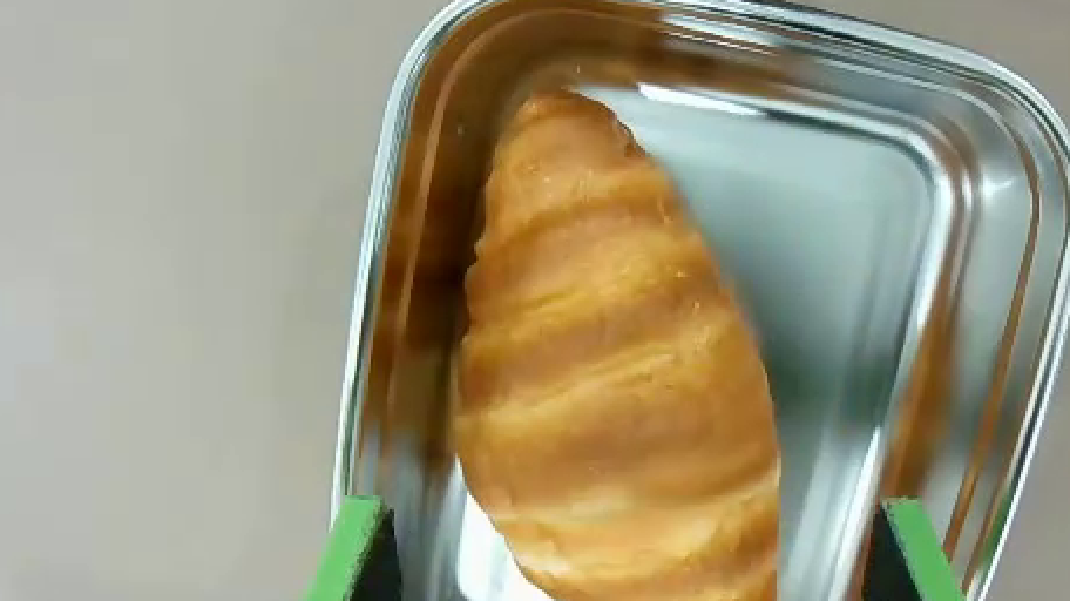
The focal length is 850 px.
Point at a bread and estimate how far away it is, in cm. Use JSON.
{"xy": [615, 412], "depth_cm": 16.1}
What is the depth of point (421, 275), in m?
0.167
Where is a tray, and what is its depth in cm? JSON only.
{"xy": [885, 191], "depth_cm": 19.0}
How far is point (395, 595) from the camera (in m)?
0.114
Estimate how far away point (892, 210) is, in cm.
19.0
